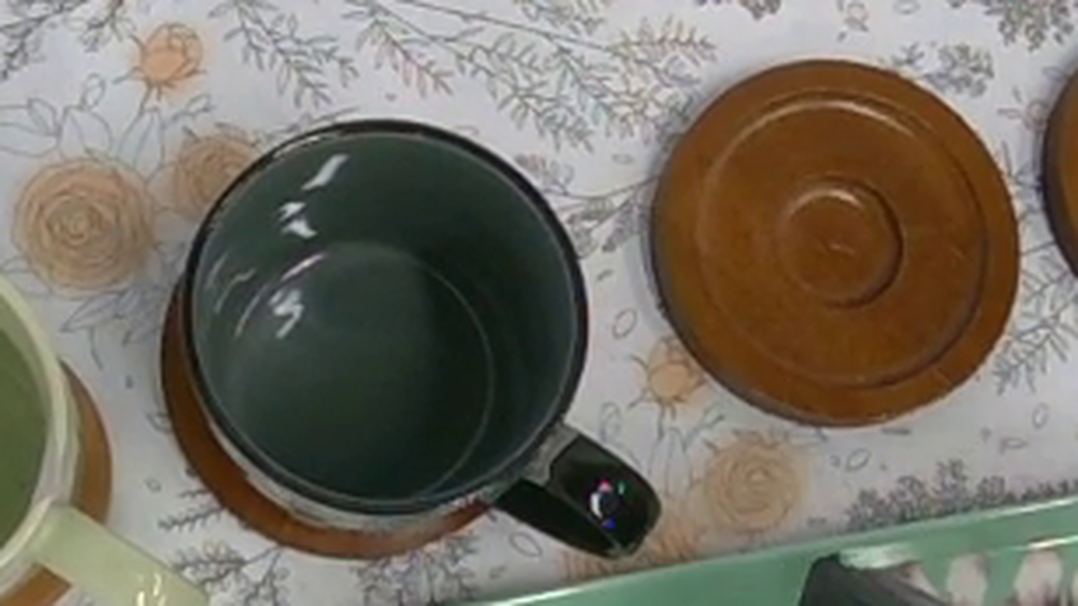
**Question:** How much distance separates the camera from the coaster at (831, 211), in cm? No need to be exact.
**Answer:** 45 cm

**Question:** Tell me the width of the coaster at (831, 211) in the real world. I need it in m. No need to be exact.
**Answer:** 0.11 m

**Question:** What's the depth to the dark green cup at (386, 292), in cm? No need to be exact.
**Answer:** 42 cm

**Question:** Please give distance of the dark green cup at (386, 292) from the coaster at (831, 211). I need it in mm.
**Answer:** 137 mm

